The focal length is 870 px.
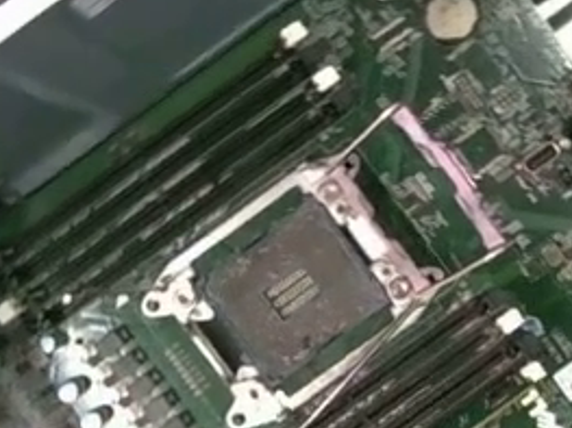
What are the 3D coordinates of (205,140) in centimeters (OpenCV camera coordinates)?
(-3.0, -2.8, 34.6)

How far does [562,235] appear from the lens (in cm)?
33.3

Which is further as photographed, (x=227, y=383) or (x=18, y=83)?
(x=227, y=383)

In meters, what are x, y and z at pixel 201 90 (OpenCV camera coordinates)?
(-0.032, -0.048, 0.349)

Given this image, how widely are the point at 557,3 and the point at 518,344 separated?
0.142 meters

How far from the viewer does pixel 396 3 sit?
34.1 centimetres

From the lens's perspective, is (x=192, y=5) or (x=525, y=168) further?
(x=525, y=168)

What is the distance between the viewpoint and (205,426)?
1.138 ft

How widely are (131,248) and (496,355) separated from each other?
0.488 feet

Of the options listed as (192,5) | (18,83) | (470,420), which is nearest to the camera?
(18,83)

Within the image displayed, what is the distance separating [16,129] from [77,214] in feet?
0.208

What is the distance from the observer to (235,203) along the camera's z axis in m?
0.345

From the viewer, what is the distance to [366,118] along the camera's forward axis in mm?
342

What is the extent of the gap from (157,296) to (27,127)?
86 mm

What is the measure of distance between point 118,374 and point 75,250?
5.1 cm

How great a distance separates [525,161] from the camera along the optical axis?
0.322 metres

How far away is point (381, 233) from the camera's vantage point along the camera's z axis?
1.094 ft

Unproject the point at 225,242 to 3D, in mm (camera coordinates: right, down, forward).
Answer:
(-23, 11, 345)

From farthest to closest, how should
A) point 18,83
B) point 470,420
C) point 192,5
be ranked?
point 470,420 > point 192,5 > point 18,83

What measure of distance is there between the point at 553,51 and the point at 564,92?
0.017 meters

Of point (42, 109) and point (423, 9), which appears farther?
point (423, 9)

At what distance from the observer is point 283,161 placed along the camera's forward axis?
1.125ft

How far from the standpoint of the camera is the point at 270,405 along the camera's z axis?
0.342 meters
